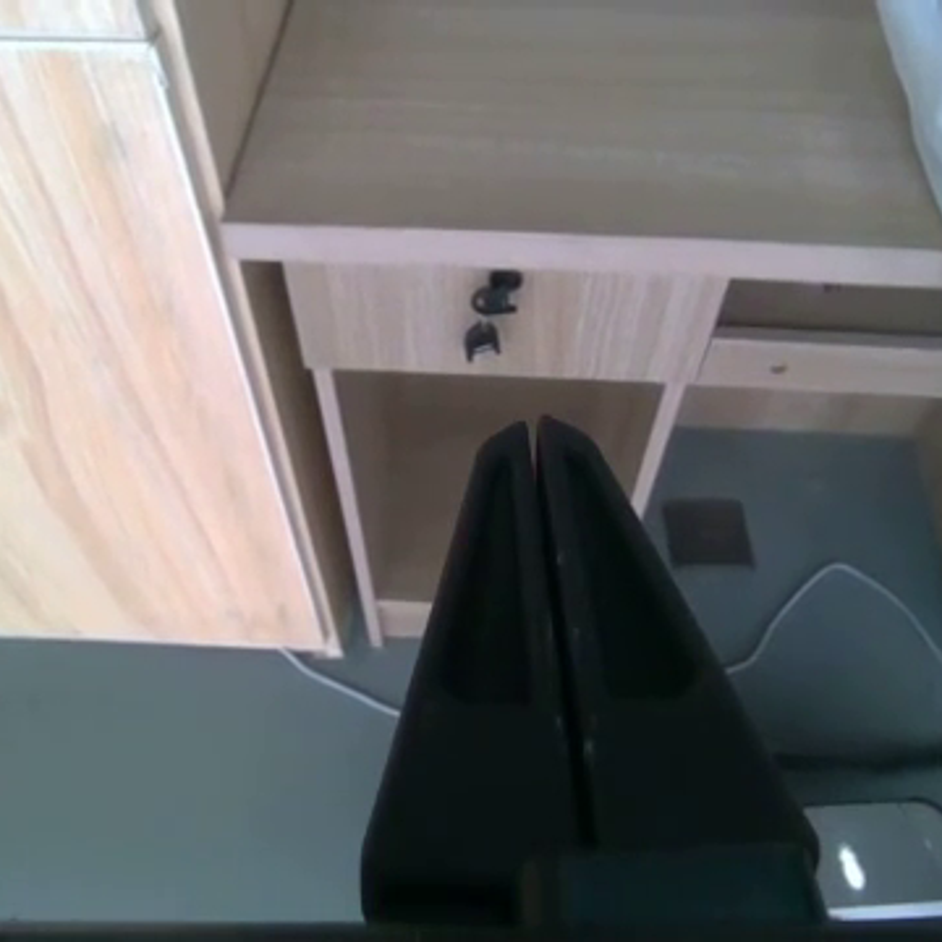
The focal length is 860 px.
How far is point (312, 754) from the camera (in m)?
1.066
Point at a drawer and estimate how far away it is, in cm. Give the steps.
Pixel: (595, 325)
Edges: (297, 314), (710, 330)
Size in the image = sqrt((710 - 297)^2 + (330 - 314)^2) = 413 px
Actual size ≈ 28.7 cm
Distance from the camera = focal length * actual size / size in the image = 860 * 28.7 / 413 = 59.8 cm
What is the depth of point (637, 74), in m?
0.605
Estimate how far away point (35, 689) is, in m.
1.113
